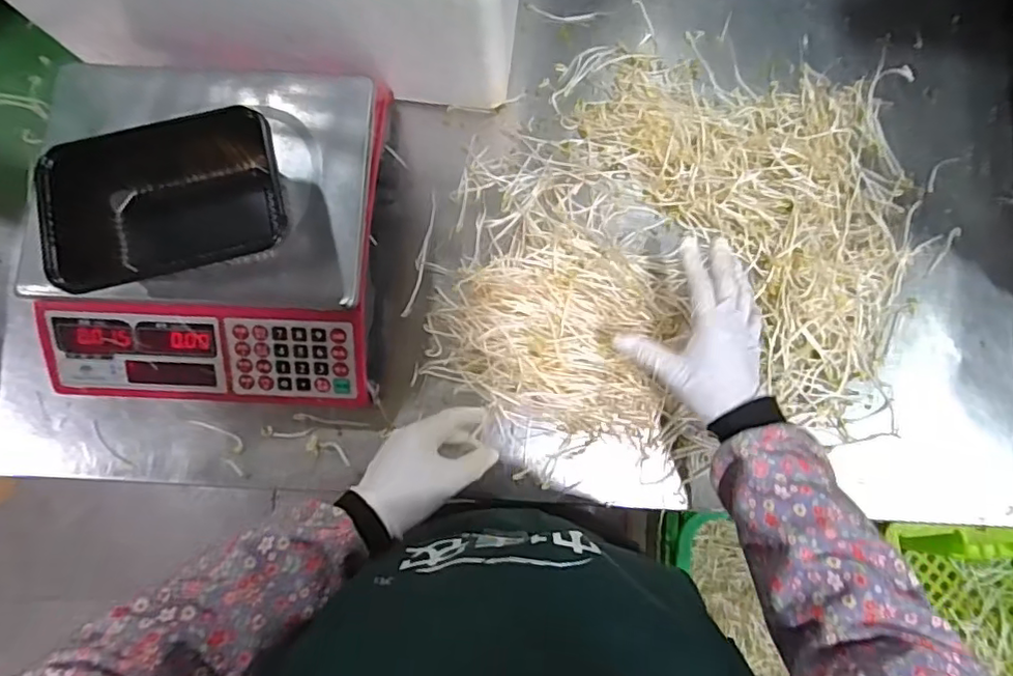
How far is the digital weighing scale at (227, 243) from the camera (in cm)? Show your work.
Endpoints: (23, 234), (371, 234)
Physical size ~ 32.7 cm
Size in the image = 371 - 23 = 348 px
Focal length ~ 590 px
Depth = focal length * physical size / size in the image = 590 * 32.7 / 348 = 55.4 cm
